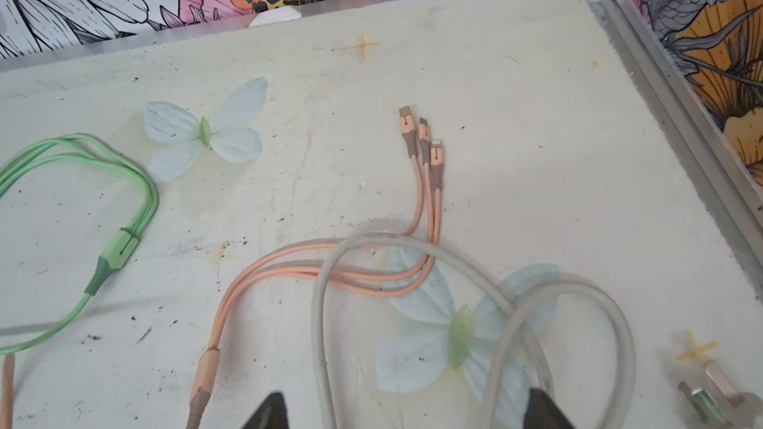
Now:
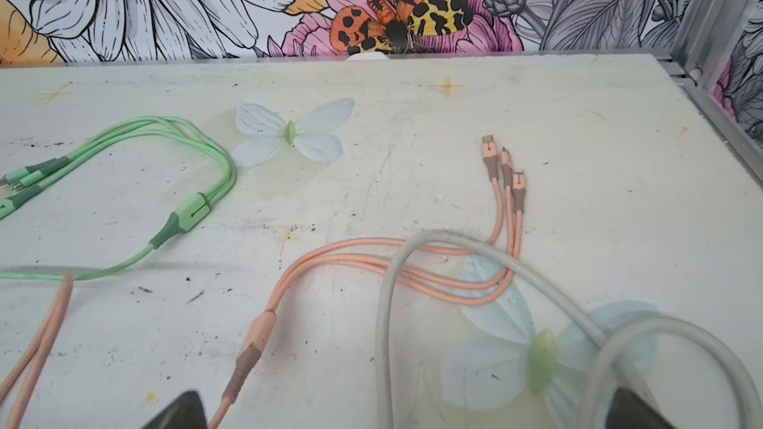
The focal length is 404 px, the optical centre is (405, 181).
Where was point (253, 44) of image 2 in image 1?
[145, 18]
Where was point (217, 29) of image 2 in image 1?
[98, 7]
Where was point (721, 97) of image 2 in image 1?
[639, 2]
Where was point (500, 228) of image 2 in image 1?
[421, 210]
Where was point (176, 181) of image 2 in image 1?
[97, 211]
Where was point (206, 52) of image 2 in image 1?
[95, 34]
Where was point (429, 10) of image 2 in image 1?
out of view
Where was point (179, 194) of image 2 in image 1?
[104, 227]
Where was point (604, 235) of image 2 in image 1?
[516, 199]
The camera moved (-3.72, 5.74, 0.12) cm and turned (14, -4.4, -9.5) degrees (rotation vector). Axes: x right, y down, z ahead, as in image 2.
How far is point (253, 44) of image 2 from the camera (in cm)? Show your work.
In image 1: (145, 18)
Lens distortion: small, but non-square pixels can throw off triangulation
Depth ≈ 45.6 cm
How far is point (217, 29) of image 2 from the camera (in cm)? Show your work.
In image 1: (98, 7)
Lens distortion: small, but non-square pixels can throw off triangulation
Depth ≈ 44.5 cm
